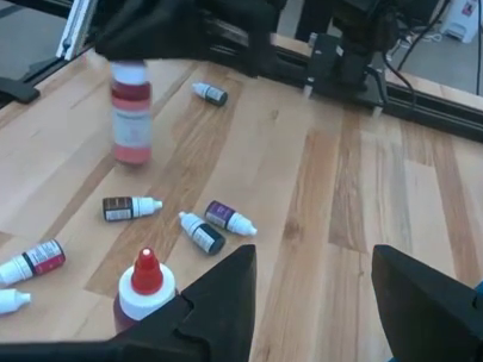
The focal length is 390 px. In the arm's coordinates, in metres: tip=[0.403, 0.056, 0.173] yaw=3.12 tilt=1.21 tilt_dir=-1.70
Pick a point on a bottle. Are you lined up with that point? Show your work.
Bottle: pixel (131, 88)
Spot straight below the gripper: below the image
Error right in the image ≈ -0.111 m
Error up in the image ≈ 0.232 m
Image right, in the arm's axes = (cos(yaw), sin(yaw)) = (cos(3.12), sin(3.12)) = (-1.000, 0.022)
Image up, in the arm's axes = (-sin(yaw), cos(yaw)) = (-0.022, -1.000)
Move = error right × image right + error up × image up = -0.111 × (-1.000, 0.022) + 0.232 × (-0.022, -1.000) = (0.106, -0.234) m
New position = tip + move = (0.403, 0.056) + (0.106, -0.234) = (0.509, -0.178) m
Length of the move = √(0.106² + (-0.234)²) = 0.257 m
Lined up (within 0.02 m)? 0.257 ≥ 0.02, so no
